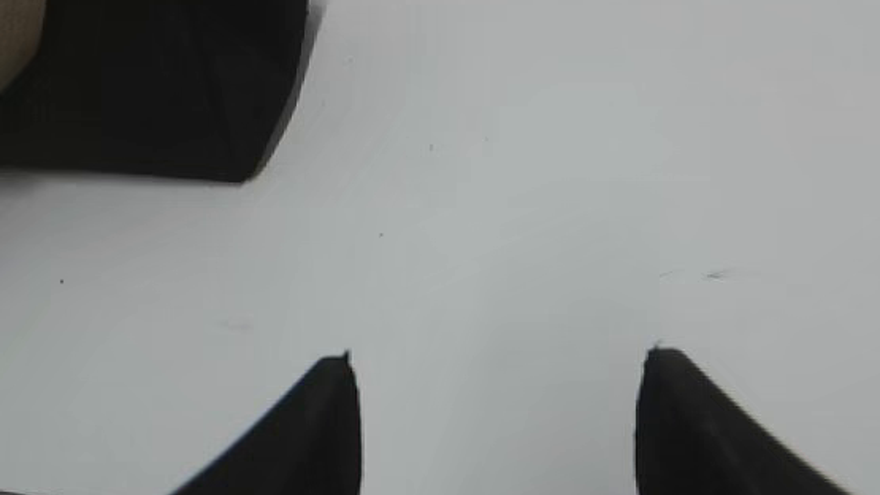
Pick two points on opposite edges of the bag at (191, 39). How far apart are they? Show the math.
Real size ≈ 12.6 cm
Edges: (42, 30), (302, 46)
Size in the image = √((302 - 42)² + (46 - 30)²) = 260 px
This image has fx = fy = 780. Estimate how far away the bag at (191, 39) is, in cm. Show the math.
Distance = focal length × real size / size in the image = 780 × 12.6 / 260 = 37.8 cm
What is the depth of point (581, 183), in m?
0.41
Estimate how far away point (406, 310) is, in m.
0.37
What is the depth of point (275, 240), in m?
0.39
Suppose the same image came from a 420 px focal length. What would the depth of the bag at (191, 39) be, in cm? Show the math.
Distance = focal length × real size / size in the image = 420 × 12.6 / 260 = 20.4 cm
